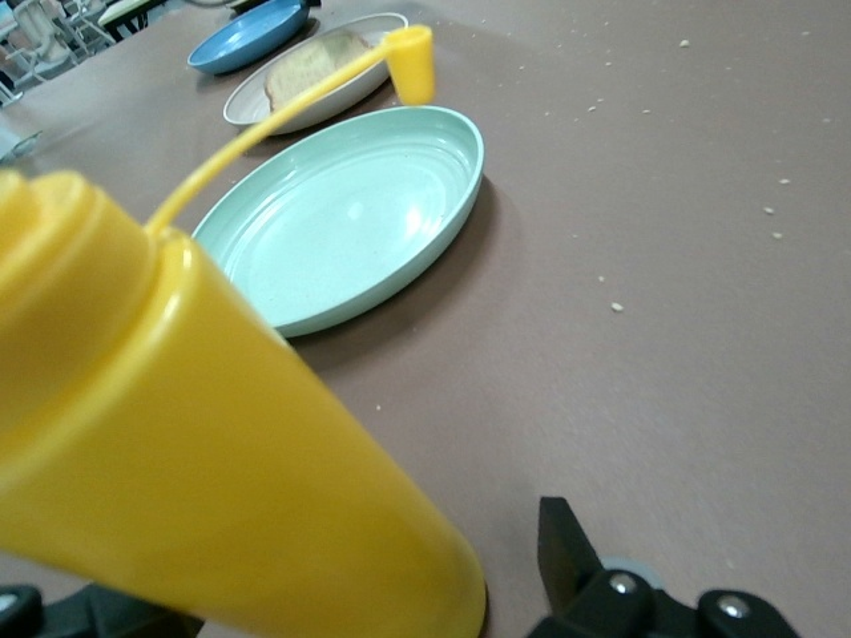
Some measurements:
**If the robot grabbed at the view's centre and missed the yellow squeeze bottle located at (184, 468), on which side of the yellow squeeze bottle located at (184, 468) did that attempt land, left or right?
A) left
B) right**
B) right

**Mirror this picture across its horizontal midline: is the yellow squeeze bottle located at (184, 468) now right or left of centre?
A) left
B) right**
A) left

